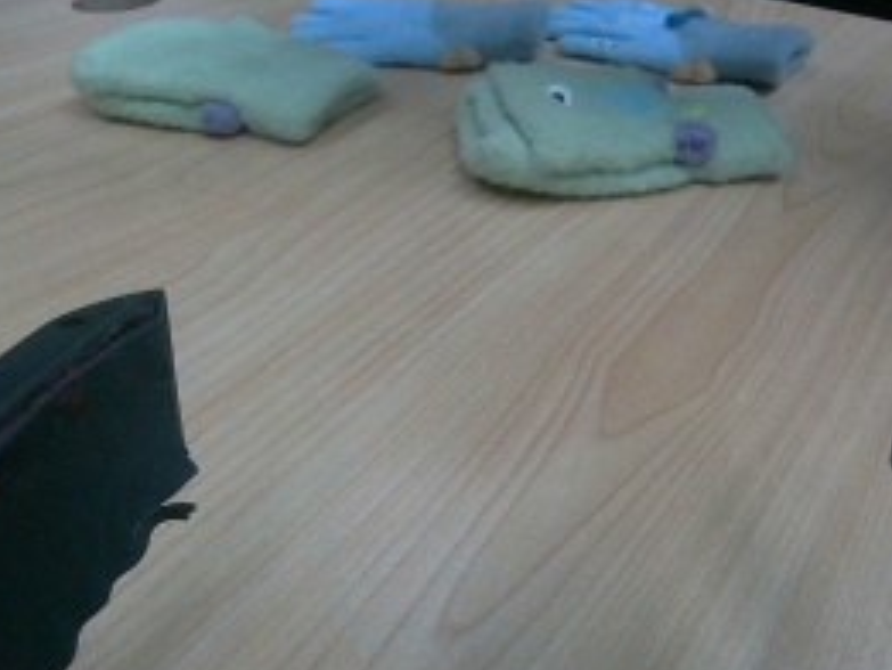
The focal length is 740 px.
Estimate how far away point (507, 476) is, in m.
0.160
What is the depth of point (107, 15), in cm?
41.1
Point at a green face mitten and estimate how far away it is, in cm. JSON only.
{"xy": [213, 76], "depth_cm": 29.1}
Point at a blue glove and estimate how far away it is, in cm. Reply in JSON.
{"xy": [415, 32], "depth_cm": 36.0}
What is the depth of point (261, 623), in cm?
13.3
